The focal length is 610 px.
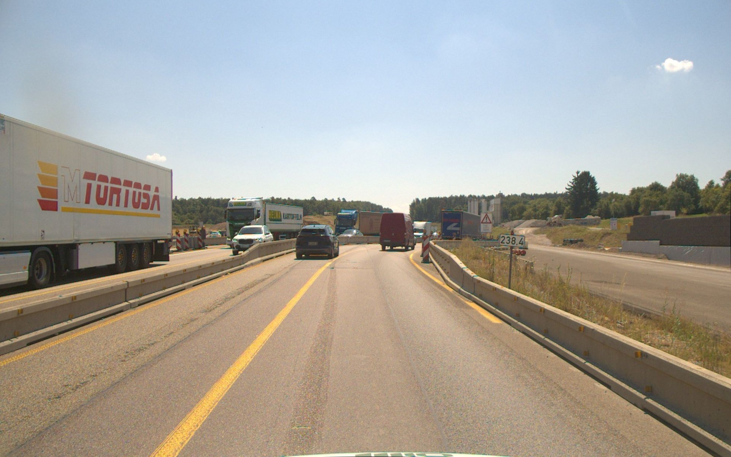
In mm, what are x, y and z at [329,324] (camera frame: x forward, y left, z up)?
(9724, 657, -1497)

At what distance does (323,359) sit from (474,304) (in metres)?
6.18

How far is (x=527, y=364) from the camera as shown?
23.0ft

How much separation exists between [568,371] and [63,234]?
588 inches

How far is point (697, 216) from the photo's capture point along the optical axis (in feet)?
219

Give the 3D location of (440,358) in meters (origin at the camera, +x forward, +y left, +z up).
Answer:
(7.36, -0.82, -1.52)

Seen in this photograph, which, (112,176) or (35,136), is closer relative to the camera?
(35,136)

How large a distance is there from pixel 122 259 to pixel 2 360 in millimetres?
15080

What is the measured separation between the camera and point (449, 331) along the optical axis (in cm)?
916

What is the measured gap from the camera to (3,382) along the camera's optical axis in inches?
240

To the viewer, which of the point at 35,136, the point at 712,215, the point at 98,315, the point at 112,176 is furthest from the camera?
the point at 712,215

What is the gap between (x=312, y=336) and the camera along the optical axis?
8606 mm

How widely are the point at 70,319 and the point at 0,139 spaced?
7380 mm

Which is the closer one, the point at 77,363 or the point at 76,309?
the point at 77,363

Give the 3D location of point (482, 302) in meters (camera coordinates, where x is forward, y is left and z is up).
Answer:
(12.56, -2.28, -1.50)

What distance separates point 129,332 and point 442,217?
65.8m

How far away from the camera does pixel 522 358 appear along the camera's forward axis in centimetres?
731

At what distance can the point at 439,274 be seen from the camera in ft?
69.5

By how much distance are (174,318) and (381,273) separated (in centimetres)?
1061

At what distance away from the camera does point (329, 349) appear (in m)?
7.66

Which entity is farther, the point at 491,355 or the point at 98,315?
the point at 98,315

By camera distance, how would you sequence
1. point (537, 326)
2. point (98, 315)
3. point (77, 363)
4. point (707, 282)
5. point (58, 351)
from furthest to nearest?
point (707, 282) > point (98, 315) > point (537, 326) > point (58, 351) > point (77, 363)

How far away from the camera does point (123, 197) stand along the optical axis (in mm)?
21507
